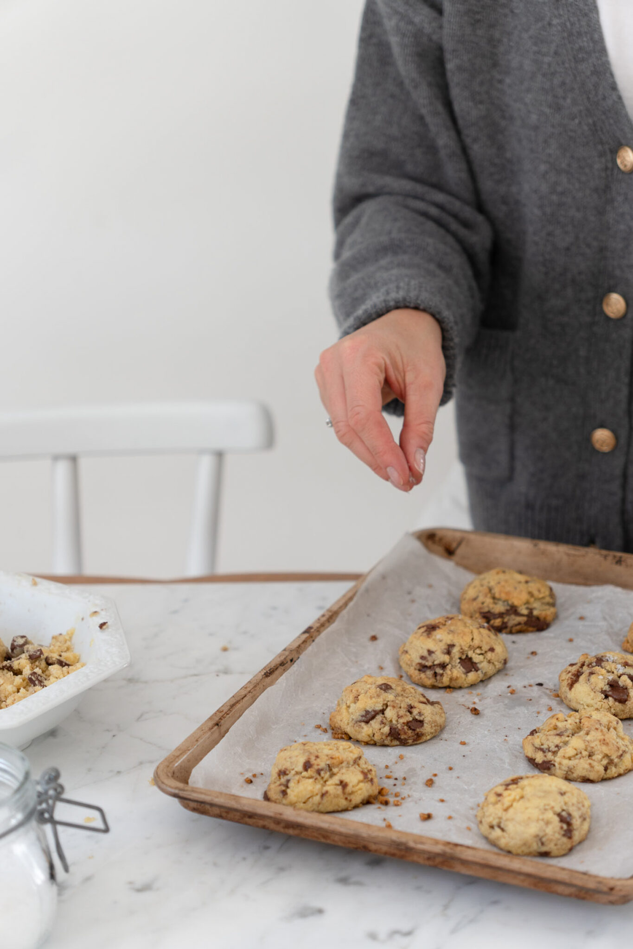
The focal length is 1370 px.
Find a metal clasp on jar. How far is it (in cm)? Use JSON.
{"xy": [48, 809], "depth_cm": 83.5}
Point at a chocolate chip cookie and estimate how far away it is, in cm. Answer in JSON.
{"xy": [534, 815], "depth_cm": 87.8}
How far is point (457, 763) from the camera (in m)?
0.988
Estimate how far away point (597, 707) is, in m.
1.030
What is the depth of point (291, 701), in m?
1.052
